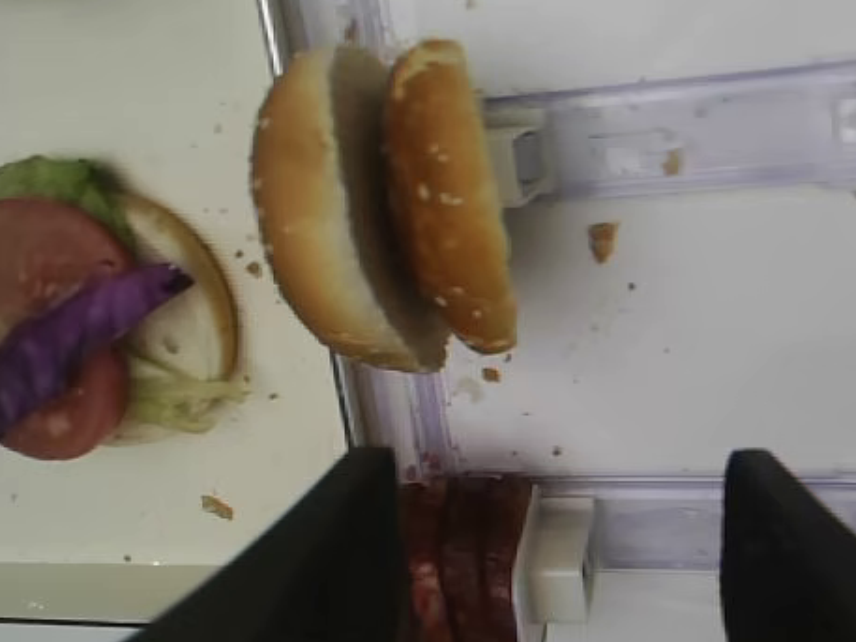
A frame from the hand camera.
**Question:** Before grasping the pale green crinkly lettuce leaf located at (77, 184), should you move the gripper right?
**Answer:** no

**Question:** Is the gripper going to be short of the pale green crinkly lettuce leaf located at (77, 184) even after moving 40 cm in the direction it points?
**Answer:** no

**Question:** Does the ray from the fingers go within 2 cm of the pale bottom bun located at (319, 186)?
**Answer:** no

**Question:** How much more forward travel do the fingers need to be level with the pale bottom bun located at (319, 186)?
**Answer:** about 9.9 cm

